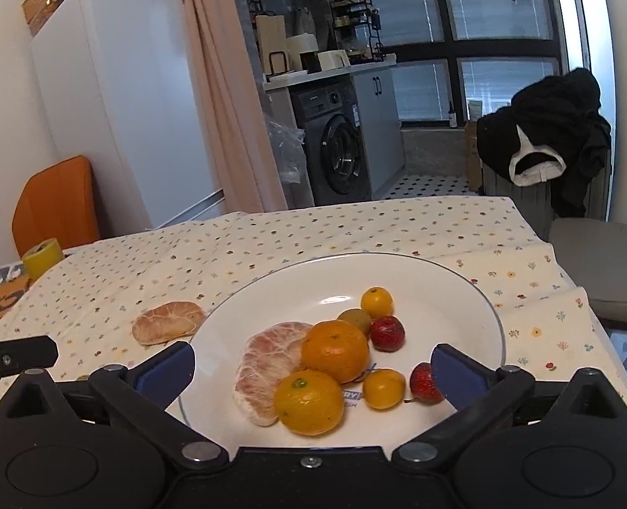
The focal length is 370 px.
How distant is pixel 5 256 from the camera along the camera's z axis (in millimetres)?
1032

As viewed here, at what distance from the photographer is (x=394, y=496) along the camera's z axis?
4.6 centimetres

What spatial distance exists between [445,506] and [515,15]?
9.098 ft

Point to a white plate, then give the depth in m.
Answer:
(459,297), 0.242 m

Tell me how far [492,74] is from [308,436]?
2.700 metres

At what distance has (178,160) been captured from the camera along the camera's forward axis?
1.103 metres

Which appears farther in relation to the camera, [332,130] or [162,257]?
[332,130]

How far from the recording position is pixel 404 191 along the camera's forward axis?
2.457 meters

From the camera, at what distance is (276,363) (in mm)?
238

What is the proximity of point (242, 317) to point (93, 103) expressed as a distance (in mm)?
1008

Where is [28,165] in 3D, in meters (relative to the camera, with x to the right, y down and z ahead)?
(-1.092, -0.345, 1.074)

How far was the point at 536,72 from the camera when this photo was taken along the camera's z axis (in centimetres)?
195.9

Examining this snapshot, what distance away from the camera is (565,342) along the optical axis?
212mm

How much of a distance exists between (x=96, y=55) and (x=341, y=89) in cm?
133.9

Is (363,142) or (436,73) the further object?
(436,73)

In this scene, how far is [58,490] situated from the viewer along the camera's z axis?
1.47 inches

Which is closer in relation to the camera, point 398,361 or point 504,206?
point 398,361

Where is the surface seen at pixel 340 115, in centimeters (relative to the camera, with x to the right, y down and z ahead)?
(14.3, -73.7, 185.8)

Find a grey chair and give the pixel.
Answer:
[617, 272]
